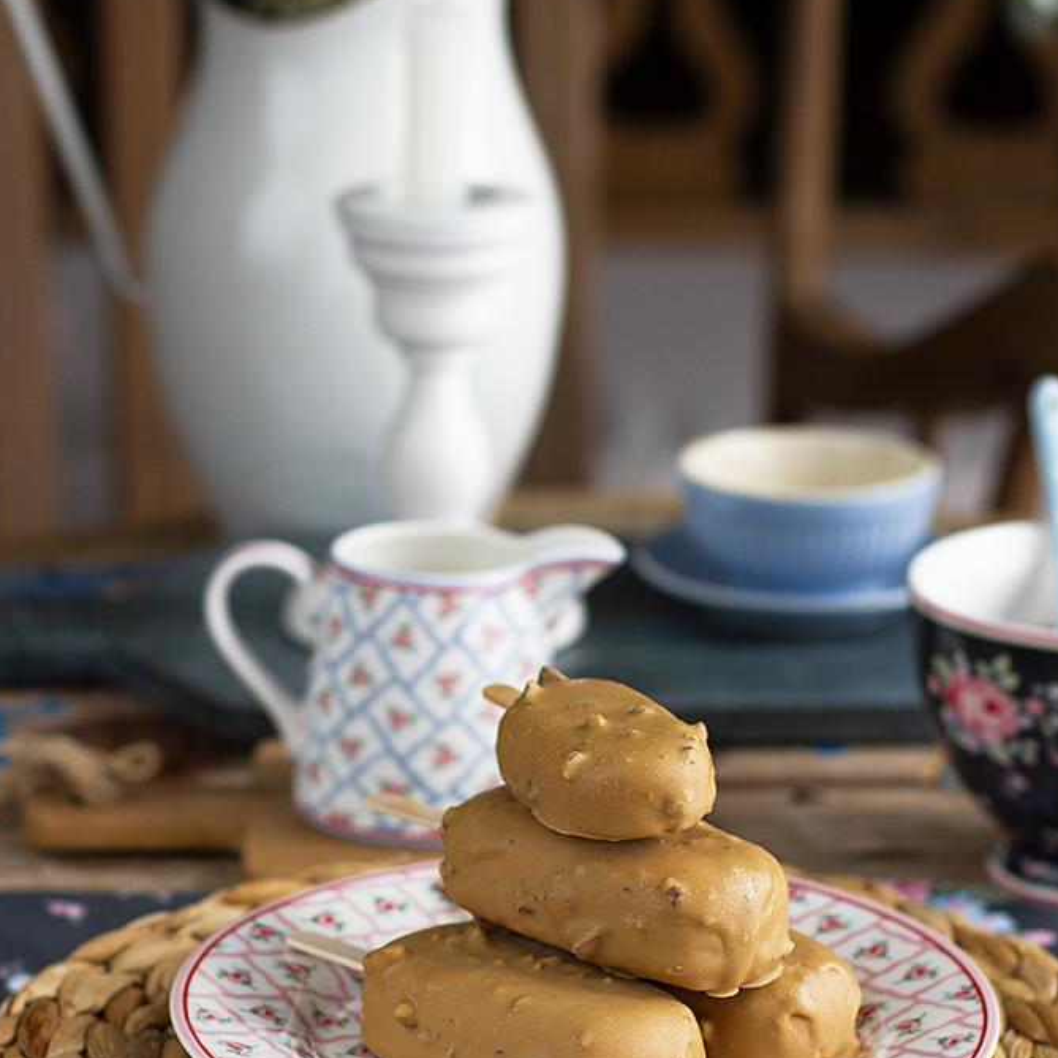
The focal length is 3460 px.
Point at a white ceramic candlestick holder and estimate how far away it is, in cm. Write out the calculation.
Pixel: (438, 334)
Edges: (435, 209), (438, 514)
Size in the image = √((438 − 435)² + (514 − 209)²) = 305 px
Actual size ≈ 11.0 cm
Distance = focal length × actual size / size in the image = 3460 × 11.0 / 305 = 124.8 cm
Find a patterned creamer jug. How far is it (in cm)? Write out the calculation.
Pixel: (410, 657)
Edges: (290, 750), (581, 525)
Size in the image = √((581 − 290)² + (750 − 525)²) = 368 px
Actual size ≈ 11.7 cm
Distance = focal length × actual size / size in the image = 3460 × 11.7 / 368 = 110.0 cm
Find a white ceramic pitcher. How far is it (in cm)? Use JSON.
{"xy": [277, 215], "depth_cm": 134.9}
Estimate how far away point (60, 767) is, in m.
1.131
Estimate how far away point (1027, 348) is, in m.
1.620
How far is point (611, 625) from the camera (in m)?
1.281
